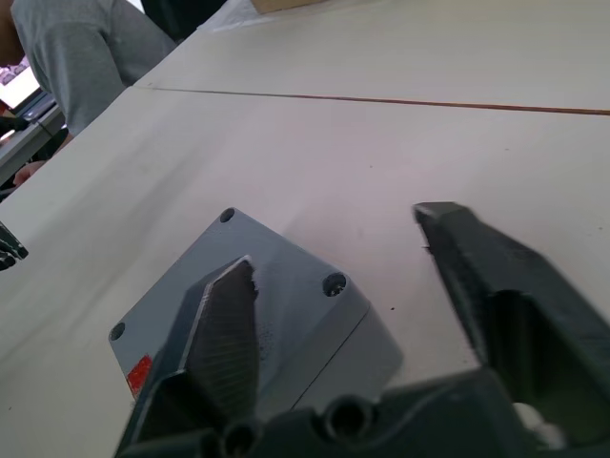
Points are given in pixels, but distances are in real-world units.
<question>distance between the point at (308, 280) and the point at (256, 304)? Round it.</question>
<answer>About 2 centimeters, straight-line.</answer>
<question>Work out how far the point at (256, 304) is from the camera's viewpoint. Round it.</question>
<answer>The point at (256, 304) sits about 12 centimeters away.</answer>
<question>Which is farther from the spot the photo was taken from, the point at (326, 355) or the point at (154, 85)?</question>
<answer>That would be the point at (154, 85).</answer>
